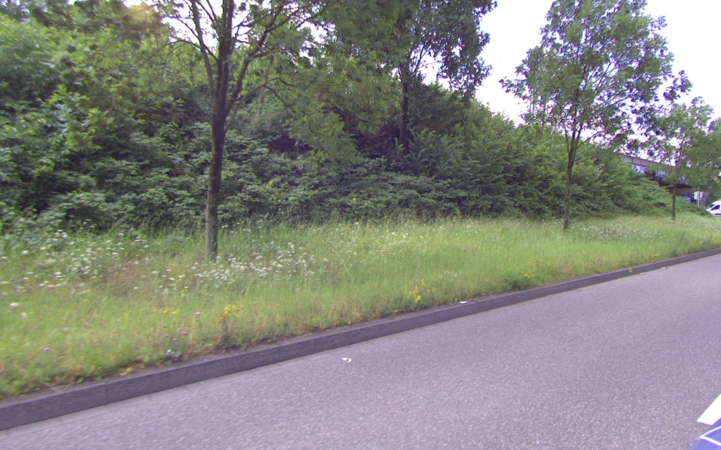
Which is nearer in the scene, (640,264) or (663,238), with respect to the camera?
(640,264)

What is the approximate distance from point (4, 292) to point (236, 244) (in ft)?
13.6

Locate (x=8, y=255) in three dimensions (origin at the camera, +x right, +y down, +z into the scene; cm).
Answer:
(-562, 46, 727)

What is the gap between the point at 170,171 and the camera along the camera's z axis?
1214cm

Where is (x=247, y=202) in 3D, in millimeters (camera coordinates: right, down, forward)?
(-3122, -610, 12846)

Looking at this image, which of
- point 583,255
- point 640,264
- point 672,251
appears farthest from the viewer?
point 672,251

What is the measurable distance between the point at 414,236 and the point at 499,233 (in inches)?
147

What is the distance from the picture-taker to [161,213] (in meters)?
10.0

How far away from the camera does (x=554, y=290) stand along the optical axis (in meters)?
8.49

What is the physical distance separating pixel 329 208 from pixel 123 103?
264 inches

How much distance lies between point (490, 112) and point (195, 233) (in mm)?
25323

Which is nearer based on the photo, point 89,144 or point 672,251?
point 89,144

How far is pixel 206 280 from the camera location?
687cm

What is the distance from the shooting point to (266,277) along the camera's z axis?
716cm

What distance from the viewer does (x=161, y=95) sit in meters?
15.3

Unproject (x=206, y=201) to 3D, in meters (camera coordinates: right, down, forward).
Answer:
(-3.90, -0.59, 11.72)

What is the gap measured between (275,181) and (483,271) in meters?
7.69

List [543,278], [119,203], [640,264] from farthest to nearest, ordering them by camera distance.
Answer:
[640,264] > [119,203] > [543,278]

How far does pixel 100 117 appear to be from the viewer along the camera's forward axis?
11685 mm

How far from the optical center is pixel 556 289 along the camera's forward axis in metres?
8.58

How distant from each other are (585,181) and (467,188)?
400 inches

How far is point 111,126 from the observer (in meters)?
12.0
